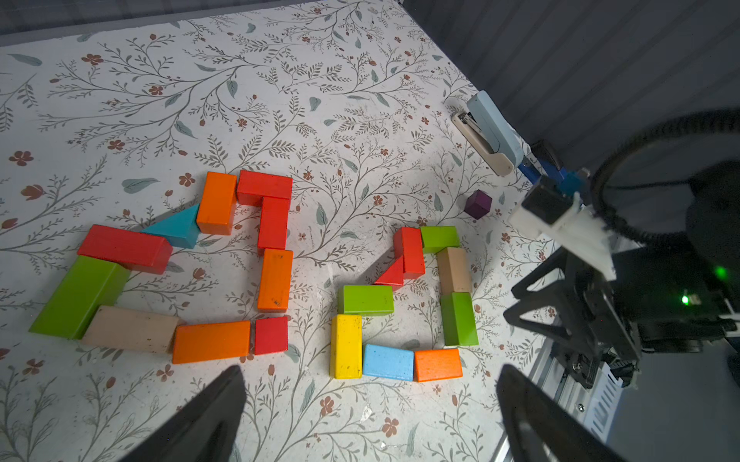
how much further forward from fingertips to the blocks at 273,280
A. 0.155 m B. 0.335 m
A
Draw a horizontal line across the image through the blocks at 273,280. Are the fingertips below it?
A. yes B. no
A
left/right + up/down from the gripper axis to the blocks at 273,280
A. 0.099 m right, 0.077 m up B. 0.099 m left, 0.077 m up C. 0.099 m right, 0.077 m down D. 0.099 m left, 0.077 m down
D
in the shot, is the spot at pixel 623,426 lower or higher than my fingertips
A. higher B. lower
B
